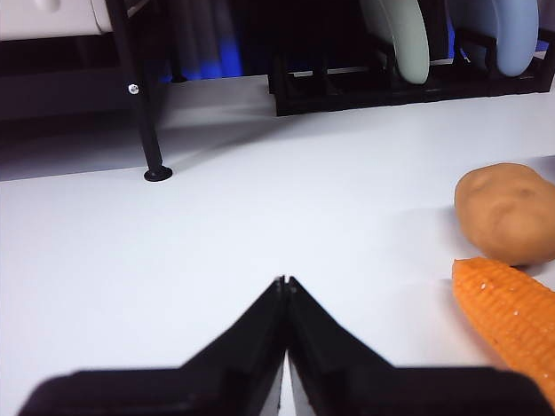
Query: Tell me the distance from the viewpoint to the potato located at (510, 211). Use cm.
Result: 24.3 centimetres
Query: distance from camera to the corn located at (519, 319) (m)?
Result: 0.192 metres
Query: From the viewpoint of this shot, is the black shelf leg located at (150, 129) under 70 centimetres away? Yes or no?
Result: yes
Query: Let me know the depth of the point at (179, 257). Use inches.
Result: 12.3 inches
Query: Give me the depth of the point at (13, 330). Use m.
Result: 0.260 metres
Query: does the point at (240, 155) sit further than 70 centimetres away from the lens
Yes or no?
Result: no
